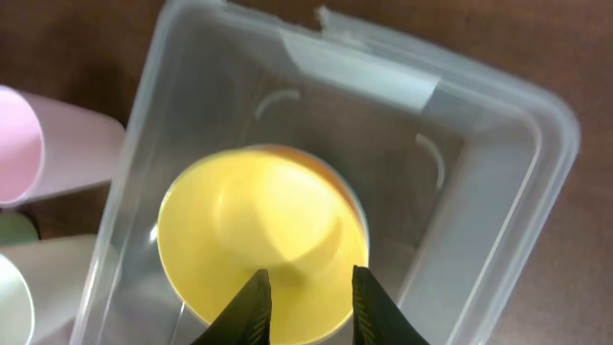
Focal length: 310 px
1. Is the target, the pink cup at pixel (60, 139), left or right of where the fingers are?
Going by the photo, left.
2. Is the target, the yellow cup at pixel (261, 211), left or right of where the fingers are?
Going by the photo, left.
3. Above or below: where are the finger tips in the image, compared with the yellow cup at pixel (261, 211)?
The finger tips appear below the yellow cup at pixel (261, 211) in the image.
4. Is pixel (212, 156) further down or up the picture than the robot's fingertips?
In the picture, pixel (212, 156) appears further up.
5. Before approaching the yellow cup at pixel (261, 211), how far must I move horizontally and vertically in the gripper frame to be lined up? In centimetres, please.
Go 2.9 centimetres to the left and 4.0 centimetres down.
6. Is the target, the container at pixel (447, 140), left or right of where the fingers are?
Going by the photo, right.
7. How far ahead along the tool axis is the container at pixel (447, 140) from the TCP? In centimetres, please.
13.1 centimetres ahead.
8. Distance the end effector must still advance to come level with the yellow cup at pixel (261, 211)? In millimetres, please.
Close to 106 millimetres.
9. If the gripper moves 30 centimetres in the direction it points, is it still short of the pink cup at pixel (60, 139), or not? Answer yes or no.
no
